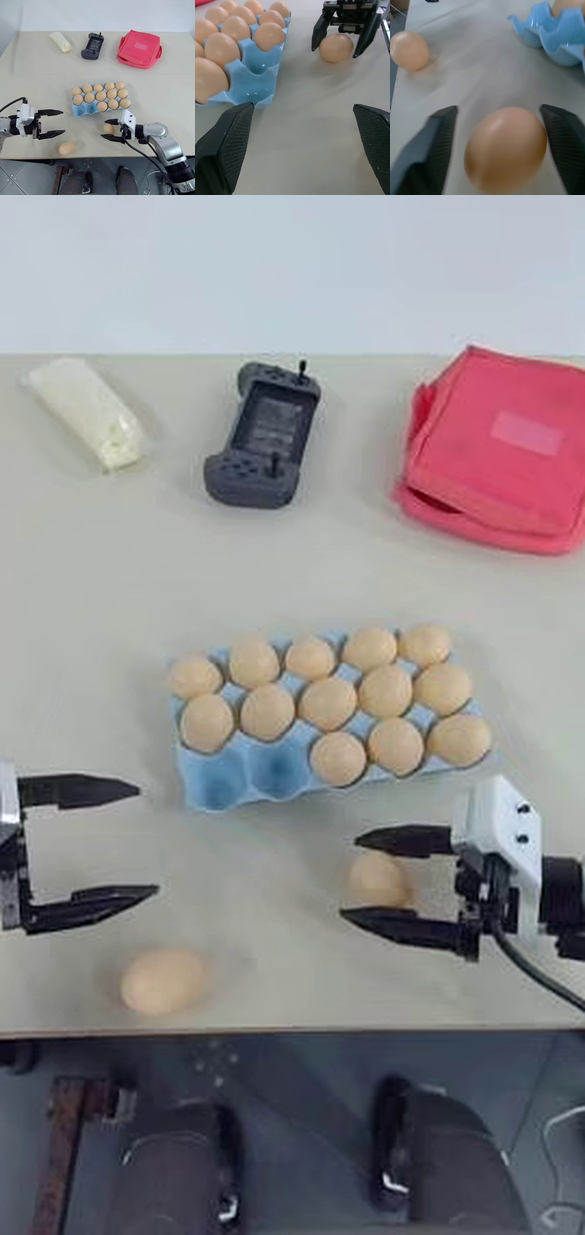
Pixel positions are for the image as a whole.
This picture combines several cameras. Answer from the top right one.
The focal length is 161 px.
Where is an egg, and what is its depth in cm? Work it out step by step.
Position in the image: (506, 148)
Opposite edges: (470, 181), (540, 122)
Size in pixels = √((540 - 470)² + (181 - 122)²) = 92 px
Real size ≈ 4.6 cm
Distance from the camera = focal length · real size / size in pixels = 161 · 4.6 / 92 = 8.0 cm
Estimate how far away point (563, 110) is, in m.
0.087
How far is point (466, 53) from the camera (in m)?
0.195
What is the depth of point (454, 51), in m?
0.203
